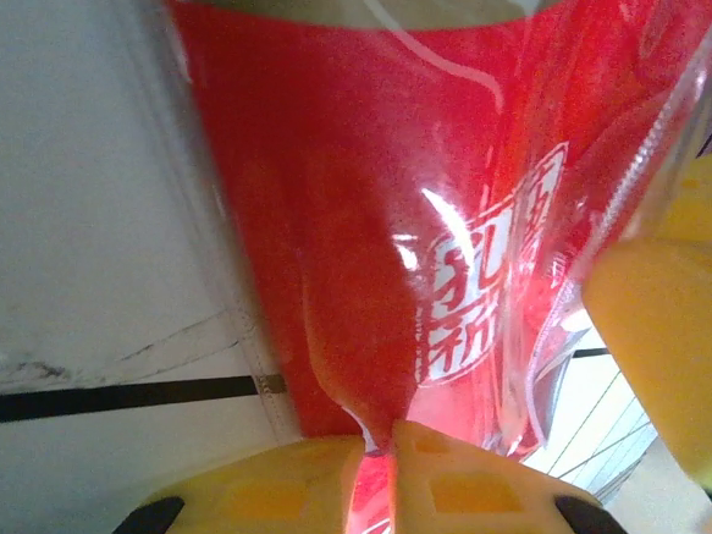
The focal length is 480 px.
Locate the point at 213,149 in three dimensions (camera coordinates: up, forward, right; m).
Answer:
(0.012, 0.050, -0.015)

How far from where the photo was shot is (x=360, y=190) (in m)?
0.07

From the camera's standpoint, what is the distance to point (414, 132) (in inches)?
2.57

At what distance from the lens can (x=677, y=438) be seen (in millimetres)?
81

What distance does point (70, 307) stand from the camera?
0.156 feet

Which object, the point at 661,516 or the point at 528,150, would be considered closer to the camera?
the point at 528,150

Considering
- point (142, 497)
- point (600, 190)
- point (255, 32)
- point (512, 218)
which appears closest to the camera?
point (255, 32)

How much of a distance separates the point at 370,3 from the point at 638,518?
866 mm

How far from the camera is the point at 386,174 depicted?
0.07 meters

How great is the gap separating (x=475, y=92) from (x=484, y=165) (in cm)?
1.3

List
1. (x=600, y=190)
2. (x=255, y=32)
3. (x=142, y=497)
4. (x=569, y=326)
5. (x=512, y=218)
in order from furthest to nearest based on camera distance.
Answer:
1. (x=569, y=326)
2. (x=600, y=190)
3. (x=512, y=218)
4. (x=142, y=497)
5. (x=255, y=32)

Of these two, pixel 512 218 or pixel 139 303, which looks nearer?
pixel 139 303

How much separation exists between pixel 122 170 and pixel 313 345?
0.04 m

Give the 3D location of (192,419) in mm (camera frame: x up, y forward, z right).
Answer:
(-21, 67, -23)

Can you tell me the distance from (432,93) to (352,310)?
34 mm

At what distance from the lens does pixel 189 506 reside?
0.06 m

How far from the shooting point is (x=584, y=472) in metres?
0.36

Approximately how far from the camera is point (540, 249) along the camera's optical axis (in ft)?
0.35

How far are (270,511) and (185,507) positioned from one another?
0.01 metres

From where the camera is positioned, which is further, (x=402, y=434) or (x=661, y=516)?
(x=661, y=516)

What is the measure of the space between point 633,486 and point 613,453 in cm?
37.6

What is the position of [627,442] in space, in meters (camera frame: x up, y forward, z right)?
(-0.163, 0.442, 0.251)

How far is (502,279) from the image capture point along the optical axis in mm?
99
